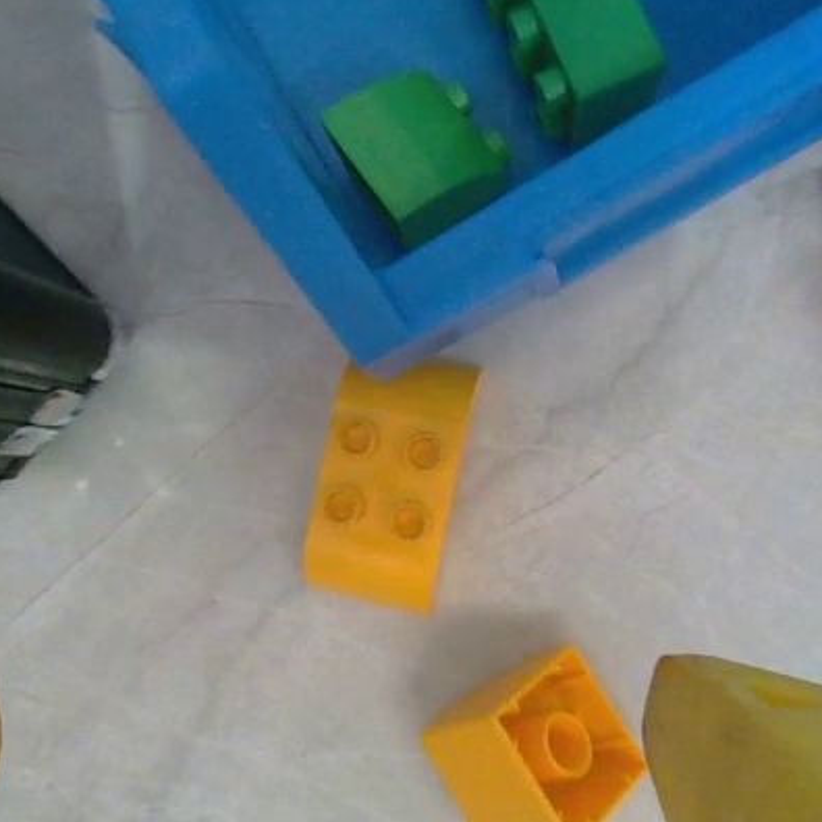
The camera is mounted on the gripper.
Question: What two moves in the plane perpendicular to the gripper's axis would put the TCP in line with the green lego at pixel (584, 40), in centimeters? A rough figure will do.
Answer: You'd move 6 centimeters right and 6 centimeters up.

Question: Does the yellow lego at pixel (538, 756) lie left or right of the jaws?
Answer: The yellow lego at pixel (538, 756)? right.

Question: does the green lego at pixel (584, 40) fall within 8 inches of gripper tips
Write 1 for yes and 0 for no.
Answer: 1

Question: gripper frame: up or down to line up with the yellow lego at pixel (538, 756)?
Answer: Go down.

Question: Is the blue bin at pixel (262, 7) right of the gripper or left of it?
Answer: I'm going with left.

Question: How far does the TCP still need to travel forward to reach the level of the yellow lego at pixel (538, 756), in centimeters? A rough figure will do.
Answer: 5 centimeters or so.

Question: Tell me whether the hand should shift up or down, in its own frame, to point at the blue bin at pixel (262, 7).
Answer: Go up.

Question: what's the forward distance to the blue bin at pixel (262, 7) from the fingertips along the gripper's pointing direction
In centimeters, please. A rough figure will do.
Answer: Close to 18 centimeters.

